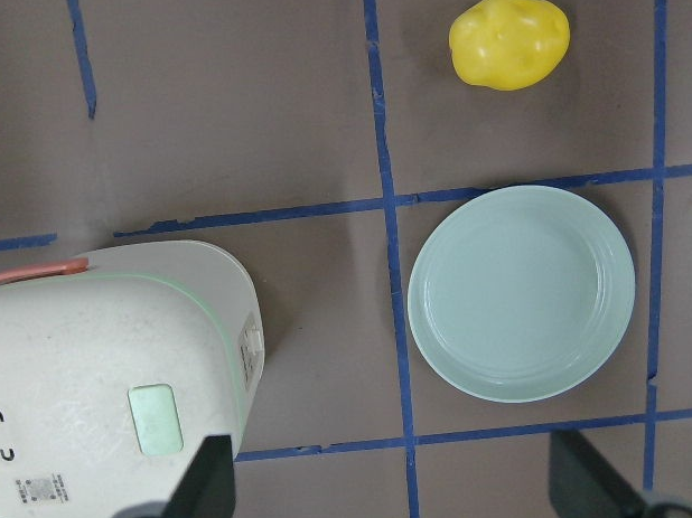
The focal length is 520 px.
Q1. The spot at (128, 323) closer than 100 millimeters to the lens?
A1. no

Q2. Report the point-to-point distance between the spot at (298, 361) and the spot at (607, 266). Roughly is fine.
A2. 296 millimeters

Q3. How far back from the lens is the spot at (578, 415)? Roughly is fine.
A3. 506 millimeters

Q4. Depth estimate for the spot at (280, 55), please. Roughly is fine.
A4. 432 millimeters

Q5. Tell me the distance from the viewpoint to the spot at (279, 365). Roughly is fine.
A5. 498 millimeters

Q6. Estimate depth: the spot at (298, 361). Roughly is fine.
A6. 497 millimeters

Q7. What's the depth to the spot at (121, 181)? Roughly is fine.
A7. 459 millimeters

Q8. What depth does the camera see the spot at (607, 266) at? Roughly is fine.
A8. 458 millimeters

